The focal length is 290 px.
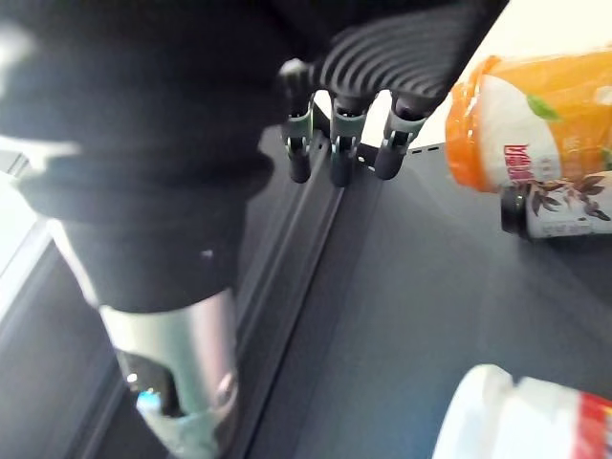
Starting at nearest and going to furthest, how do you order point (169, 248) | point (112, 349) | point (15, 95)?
point (15, 95) < point (169, 248) < point (112, 349)

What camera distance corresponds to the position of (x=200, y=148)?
56 mm

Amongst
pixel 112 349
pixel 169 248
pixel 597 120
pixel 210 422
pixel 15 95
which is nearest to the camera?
pixel 15 95

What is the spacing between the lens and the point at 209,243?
0.231 feet

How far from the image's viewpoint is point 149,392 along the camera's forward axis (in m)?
0.085

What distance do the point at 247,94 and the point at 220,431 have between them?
0.372ft

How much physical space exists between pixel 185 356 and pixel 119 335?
0.018 metres

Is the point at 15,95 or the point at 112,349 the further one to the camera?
the point at 112,349

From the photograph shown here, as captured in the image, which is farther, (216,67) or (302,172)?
(302,172)

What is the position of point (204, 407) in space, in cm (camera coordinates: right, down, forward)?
(-3.0, 5.4, 9.4)

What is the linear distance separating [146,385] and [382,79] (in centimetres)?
10.9

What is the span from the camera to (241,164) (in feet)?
0.206

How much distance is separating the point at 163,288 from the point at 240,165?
0.119ft

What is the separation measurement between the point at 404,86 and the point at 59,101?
7.9cm

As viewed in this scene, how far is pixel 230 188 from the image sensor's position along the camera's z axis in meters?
0.065

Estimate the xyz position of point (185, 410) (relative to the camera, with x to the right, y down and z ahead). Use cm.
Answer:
(-3.5, 5.3, 9.1)

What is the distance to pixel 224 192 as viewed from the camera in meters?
0.064

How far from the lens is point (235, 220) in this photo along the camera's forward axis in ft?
0.235

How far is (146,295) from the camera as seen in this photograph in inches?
2.83

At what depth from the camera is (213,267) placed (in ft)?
0.246

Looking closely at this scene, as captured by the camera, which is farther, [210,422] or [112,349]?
[112,349]

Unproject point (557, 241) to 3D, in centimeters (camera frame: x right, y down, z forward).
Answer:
(23.1, 0.1, 25.7)

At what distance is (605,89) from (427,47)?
0.141 metres
